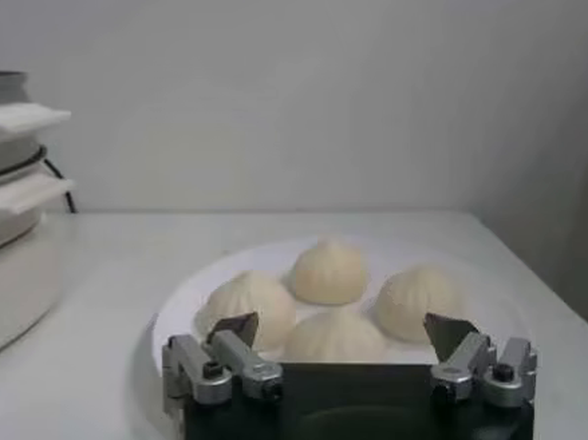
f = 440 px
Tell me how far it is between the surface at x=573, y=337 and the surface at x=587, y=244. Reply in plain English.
The surface at x=573, y=337 and the surface at x=587, y=244 are 14.3 in apart.

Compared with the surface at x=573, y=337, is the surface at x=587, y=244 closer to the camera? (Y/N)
N

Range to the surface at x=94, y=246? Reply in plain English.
The depth at the surface at x=94, y=246 is 23.3 in.

